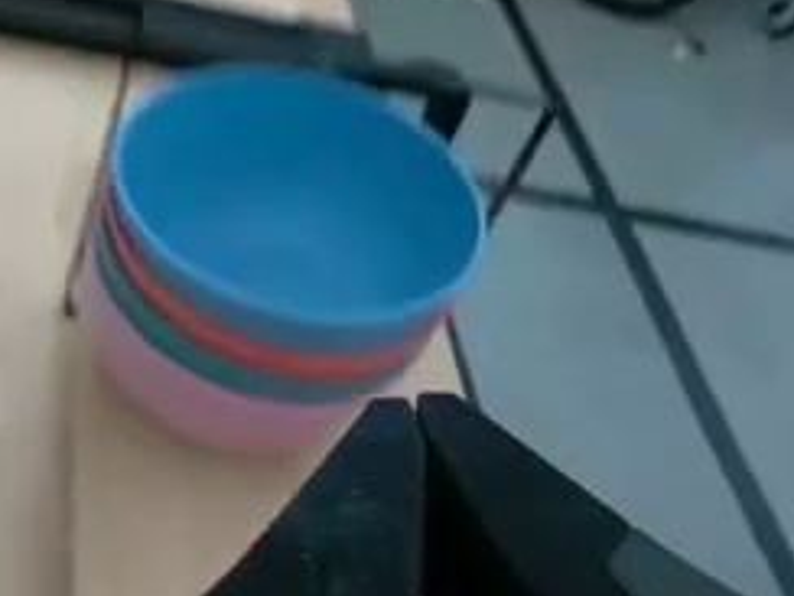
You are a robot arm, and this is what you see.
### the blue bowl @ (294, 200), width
14.7cm

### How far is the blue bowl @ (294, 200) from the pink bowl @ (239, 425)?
11.3cm

